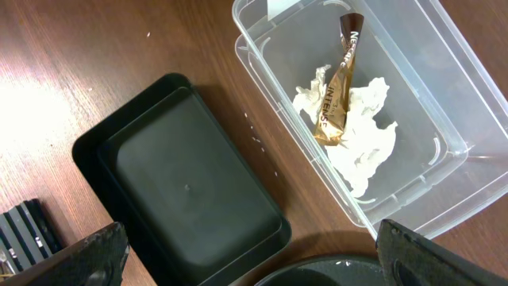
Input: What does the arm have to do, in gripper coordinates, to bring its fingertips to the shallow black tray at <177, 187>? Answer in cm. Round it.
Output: 11 centimetres to the left, 15 centimetres down, 23 centimetres forward
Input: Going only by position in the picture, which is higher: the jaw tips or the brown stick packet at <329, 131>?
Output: the brown stick packet at <329, 131>
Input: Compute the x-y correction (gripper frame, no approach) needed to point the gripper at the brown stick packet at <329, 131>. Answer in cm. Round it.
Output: 10 centimetres to the right, 6 centimetres down
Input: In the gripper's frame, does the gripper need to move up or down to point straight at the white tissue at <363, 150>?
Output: down
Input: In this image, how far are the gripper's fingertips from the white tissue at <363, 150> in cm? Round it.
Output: 29 centimetres
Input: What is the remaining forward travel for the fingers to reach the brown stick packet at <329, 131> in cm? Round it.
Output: 24 centimetres
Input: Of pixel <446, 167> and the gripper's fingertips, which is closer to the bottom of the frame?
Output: the gripper's fingertips
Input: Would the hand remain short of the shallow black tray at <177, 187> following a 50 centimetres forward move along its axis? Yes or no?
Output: no
